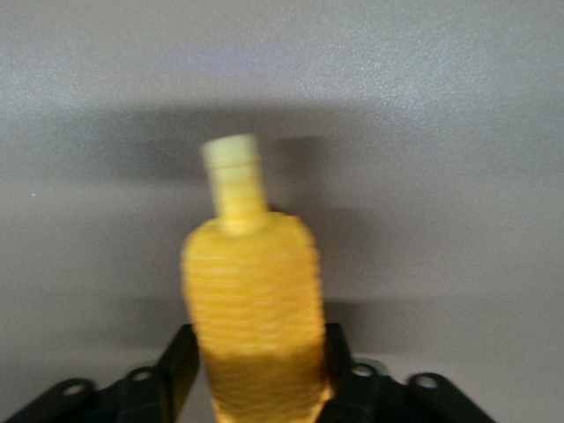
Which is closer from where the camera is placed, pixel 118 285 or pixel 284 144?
pixel 284 144

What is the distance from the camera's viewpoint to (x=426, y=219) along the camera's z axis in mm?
137

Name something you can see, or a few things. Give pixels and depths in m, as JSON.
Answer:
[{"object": "short pale stub stem", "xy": [234, 167], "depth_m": 0.120}]

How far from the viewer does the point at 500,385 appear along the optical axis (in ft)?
0.510

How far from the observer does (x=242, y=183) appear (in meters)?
0.121

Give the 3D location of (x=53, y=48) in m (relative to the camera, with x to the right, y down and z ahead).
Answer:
(-0.088, -0.063, 0.129)

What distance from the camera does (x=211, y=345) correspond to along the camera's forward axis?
0.125m

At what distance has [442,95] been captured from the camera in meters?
0.123

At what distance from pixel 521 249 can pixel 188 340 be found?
141 mm

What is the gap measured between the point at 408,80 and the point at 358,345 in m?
0.114

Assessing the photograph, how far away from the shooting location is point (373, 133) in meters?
0.129

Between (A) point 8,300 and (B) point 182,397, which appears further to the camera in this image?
(A) point 8,300

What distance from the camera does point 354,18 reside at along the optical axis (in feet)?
0.390

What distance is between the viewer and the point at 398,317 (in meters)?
0.150

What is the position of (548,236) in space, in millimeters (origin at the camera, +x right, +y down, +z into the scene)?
(106, 9, 135)

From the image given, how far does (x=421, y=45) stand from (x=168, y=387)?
0.150 m

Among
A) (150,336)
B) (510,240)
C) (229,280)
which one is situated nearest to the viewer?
(229,280)

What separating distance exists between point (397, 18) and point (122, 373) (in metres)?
0.198
